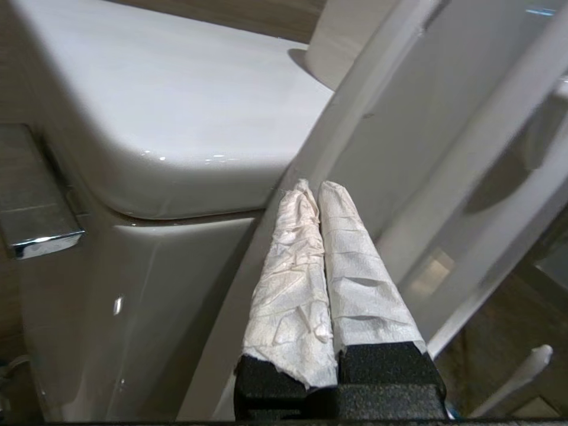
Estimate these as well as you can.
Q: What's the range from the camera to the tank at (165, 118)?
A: 15.3 centimetres, roughly.
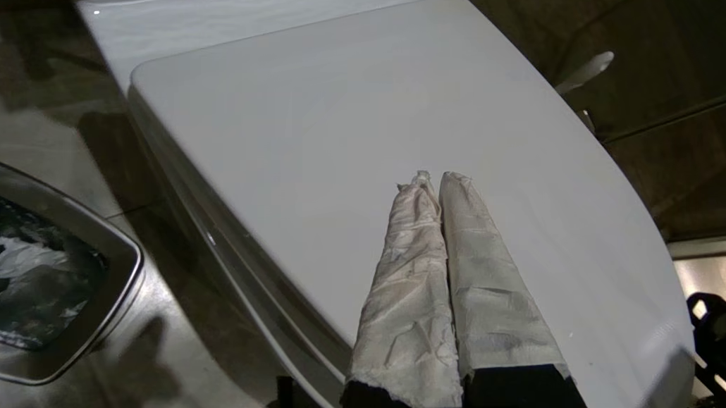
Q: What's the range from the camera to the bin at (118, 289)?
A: 50.4 centimetres, roughly.
